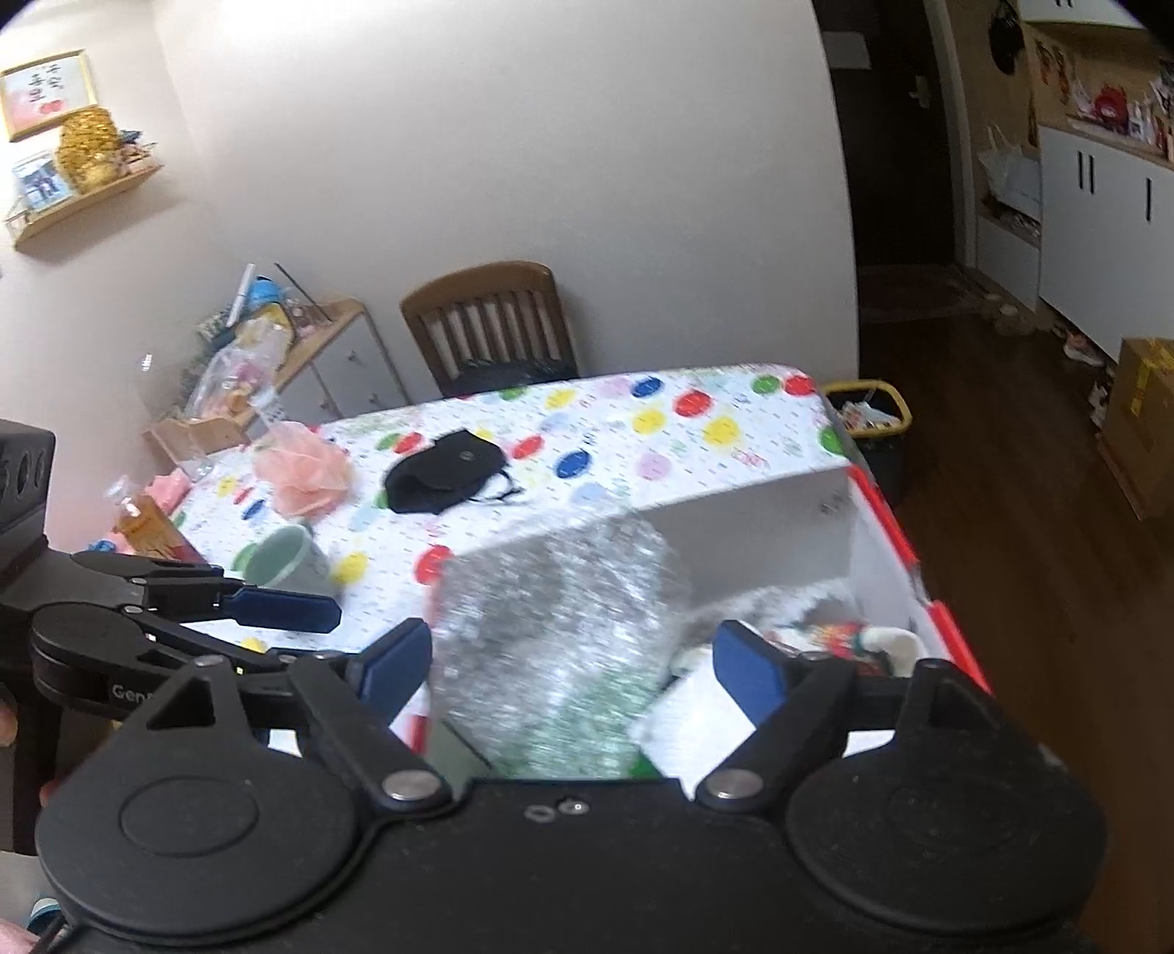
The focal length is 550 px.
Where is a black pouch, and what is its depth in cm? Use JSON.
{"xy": [446, 475], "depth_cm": 57.1}
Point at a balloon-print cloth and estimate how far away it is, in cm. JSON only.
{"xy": [646, 442], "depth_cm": 55.2}
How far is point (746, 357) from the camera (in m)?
1.301
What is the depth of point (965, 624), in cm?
96.9
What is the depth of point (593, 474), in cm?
53.5
